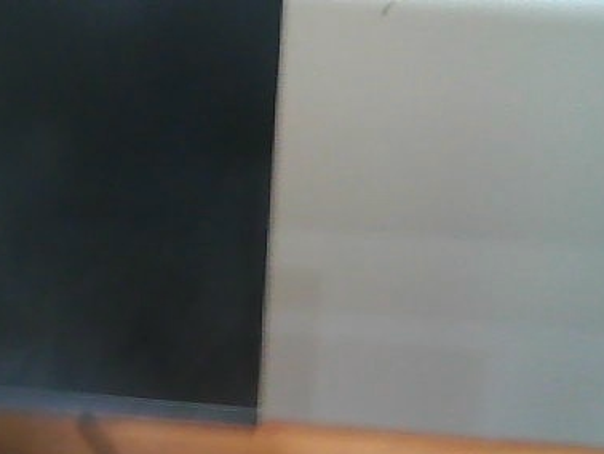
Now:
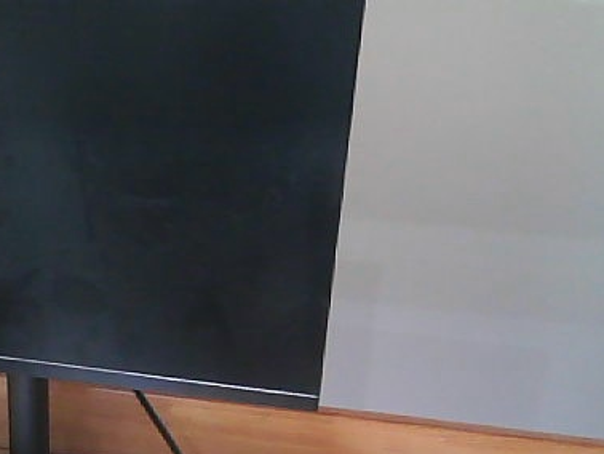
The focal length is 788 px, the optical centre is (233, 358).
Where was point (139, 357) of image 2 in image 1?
[81, 379]
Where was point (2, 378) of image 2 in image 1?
out of view
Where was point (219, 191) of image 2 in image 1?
[154, 212]
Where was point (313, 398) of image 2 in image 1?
[257, 412]
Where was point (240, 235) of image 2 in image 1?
[176, 255]
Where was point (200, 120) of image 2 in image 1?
[132, 144]
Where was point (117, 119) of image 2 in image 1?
[48, 144]
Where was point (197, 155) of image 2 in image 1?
[130, 178]
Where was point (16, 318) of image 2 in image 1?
out of view
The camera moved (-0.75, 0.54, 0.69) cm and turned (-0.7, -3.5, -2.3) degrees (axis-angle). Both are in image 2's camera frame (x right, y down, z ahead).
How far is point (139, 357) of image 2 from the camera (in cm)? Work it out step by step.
Match in image 1: (81, 379)
Lens distortion: small
With the camera's turn undone = (81, 379) rotated by (0.7, 3.5, 2.3) degrees = (130, 364)
Disparity in x = 130 - 139 = -9 px, too small to triangulate
Estimated depth ≈ 58.9 cm
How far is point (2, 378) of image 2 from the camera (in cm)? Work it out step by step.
Match in image 1: out of view, so can't triangulate
Estimated depth ≈ 80.9 cm
